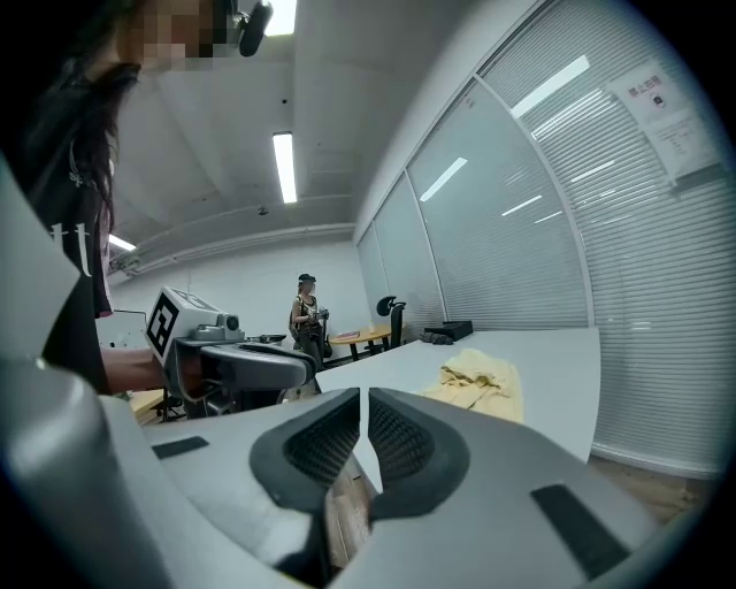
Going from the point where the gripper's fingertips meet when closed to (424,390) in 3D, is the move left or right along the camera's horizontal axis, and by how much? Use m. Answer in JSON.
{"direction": "right", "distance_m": 0.183}

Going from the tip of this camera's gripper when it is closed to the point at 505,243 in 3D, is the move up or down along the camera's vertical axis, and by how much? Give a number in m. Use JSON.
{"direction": "up", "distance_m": 0.386}

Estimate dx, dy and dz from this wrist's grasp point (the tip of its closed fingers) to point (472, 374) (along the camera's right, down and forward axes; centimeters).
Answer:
(29.7, 15.6, 31.6)

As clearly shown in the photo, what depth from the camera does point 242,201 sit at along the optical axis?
2761 mm

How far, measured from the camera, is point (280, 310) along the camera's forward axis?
3.145 m

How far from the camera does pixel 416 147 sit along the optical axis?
1.253m

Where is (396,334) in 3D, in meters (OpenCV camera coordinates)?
(0.226, 0.278, 1.371)

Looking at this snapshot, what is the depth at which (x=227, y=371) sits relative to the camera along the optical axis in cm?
12.2

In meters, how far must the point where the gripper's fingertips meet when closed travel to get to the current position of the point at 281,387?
0.074

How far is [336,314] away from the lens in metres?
3.367

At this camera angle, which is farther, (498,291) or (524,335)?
(498,291)

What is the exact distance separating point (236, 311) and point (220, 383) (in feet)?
12.185

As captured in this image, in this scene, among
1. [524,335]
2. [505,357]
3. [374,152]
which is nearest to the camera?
[505,357]

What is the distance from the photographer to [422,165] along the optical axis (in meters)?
1.312

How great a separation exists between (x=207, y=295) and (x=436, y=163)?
14.000 ft

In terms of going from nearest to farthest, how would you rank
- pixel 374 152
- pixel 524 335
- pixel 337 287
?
1. pixel 524 335
2. pixel 374 152
3. pixel 337 287

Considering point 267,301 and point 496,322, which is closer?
point 496,322

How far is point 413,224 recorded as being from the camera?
166.5cm

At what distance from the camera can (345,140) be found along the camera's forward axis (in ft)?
6.875

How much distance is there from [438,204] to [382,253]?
4.156 ft

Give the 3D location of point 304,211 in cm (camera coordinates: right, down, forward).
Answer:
(-135.2, -187.7, 333.3)

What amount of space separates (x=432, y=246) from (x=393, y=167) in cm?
109.4

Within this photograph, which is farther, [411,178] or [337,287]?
[337,287]

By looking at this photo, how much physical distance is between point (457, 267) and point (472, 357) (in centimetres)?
87.6

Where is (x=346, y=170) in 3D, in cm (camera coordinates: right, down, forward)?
(-38.4, -232.2, 270.7)

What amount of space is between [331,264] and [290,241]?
100.5cm

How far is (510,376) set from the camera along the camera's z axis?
15.73 inches
